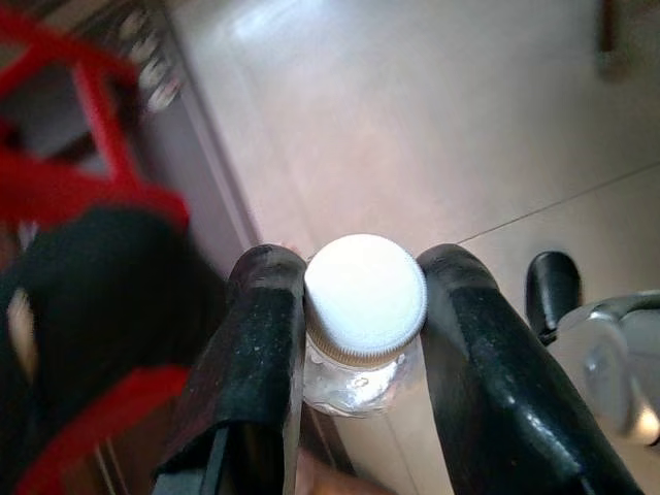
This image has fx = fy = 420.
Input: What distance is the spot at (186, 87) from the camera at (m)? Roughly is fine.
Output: 0.79 m
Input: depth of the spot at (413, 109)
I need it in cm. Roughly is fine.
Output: 68 cm
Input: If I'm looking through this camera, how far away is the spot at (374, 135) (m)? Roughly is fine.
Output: 0.69 m
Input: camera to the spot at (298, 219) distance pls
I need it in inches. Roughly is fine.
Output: 29 in
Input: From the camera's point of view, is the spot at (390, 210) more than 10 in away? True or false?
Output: true
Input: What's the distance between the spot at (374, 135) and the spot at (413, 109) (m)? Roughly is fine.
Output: 0.07 m
